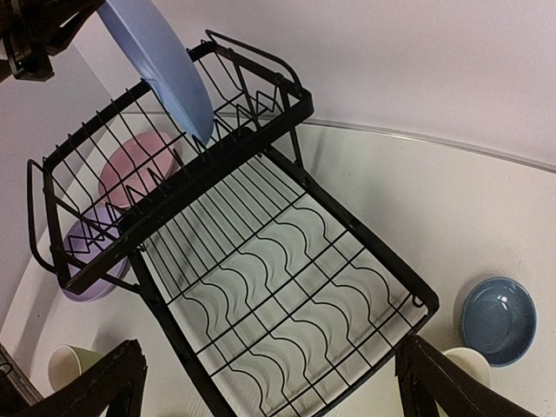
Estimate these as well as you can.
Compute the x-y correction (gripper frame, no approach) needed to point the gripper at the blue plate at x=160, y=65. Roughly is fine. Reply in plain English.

6 centimeters to the left and 10 centimeters up, then it's aligned.

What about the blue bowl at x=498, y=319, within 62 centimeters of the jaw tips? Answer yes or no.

Yes.

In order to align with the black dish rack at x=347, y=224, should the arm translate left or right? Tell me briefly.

Right, no doubt.

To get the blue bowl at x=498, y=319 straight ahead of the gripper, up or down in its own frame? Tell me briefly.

Move down.

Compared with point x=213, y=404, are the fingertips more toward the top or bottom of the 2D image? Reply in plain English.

The fingertips are closer to the top edge than point x=213, y=404.

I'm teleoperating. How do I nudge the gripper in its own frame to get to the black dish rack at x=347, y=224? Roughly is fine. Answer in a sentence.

It's 10 centimeters to the right, 10 centimeters down and 28 centimeters forward.

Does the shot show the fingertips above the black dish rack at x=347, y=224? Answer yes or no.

No.

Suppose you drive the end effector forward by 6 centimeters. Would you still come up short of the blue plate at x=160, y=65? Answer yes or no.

Yes.

